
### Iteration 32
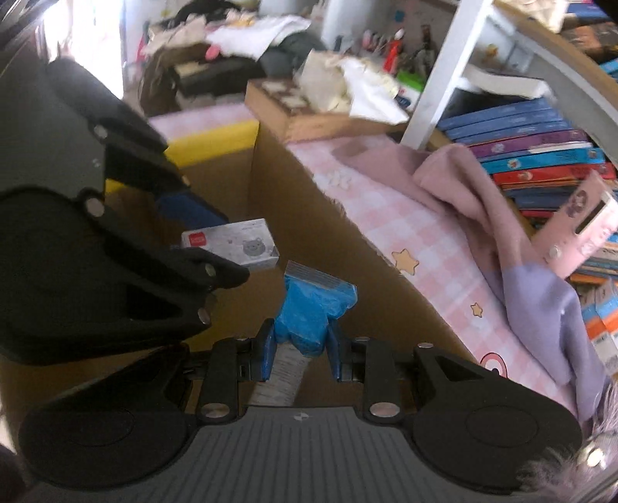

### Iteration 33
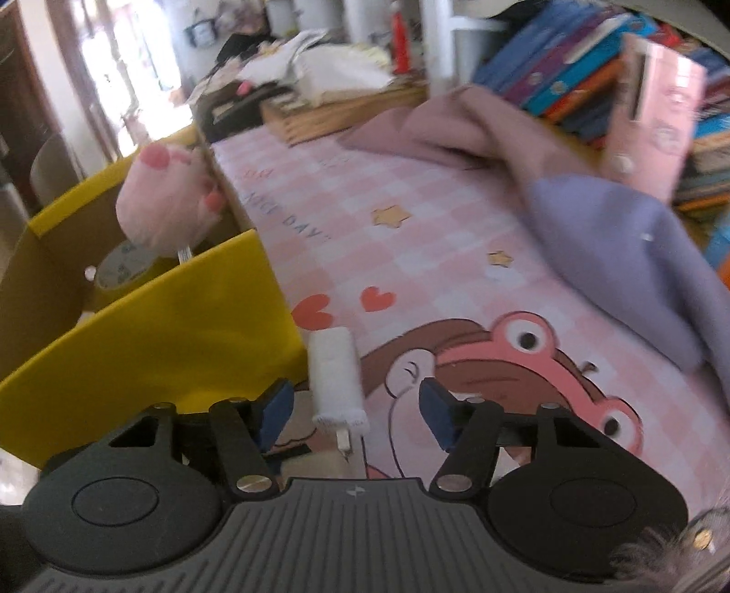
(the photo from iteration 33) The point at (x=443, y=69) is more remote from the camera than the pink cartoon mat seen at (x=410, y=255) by 10.0 centimetres.
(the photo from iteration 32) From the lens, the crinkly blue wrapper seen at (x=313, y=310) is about 14.1 centimetres away.
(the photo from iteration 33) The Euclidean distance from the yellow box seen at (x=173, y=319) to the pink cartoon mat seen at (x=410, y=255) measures 19.6 centimetres.
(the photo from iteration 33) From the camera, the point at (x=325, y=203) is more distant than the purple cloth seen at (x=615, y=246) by 15.3 centimetres.
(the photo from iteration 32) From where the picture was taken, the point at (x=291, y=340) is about 13.3 centimetres away.
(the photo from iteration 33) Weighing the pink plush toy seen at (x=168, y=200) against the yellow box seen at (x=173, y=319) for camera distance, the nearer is the yellow box.
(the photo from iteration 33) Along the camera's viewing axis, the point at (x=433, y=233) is 28.8 centimetres out.
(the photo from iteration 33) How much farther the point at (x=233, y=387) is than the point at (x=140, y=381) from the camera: 4.1 centimetres.
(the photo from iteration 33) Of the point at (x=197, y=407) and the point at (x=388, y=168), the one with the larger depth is the point at (x=388, y=168).
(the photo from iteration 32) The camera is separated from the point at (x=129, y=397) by 5.5 centimetres.
